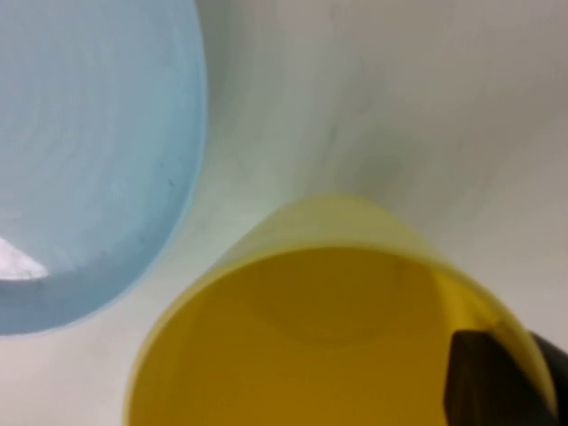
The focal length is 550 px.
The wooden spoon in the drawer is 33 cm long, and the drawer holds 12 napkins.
So how far is the plate at (x=83, y=148) from the surface at (x=215, y=54)?
6.8 cm
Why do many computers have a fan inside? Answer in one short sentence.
The fan blows away heat so the parts don't get too hot.
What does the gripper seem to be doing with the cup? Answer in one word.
Grasping
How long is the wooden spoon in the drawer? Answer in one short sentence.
The wooden spoon is 33 cm long.
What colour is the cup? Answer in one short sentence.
The cup is yellow.
Depth of the plate at (x=83, y=148) from the viewer?
22.3 cm
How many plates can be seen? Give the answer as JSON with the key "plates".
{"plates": 1}
